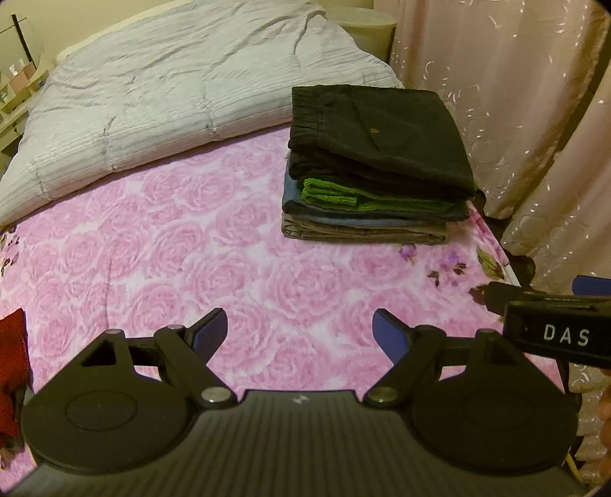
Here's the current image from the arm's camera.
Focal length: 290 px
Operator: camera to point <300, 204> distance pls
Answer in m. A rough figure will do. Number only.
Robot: 0.46
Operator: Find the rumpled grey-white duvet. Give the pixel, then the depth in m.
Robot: <160, 99>, 0.67 m
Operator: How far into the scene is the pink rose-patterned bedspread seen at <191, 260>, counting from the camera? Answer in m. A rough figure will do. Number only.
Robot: 0.52
